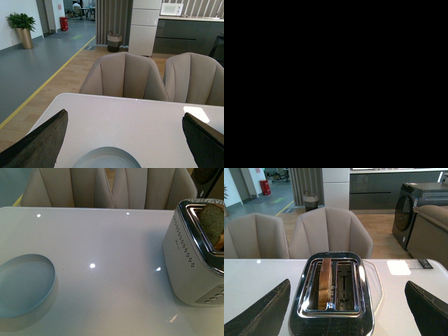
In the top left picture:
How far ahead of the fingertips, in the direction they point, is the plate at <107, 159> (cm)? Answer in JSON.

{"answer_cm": 18.1}

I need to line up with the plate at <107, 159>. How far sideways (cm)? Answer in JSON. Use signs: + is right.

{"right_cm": -2.3}

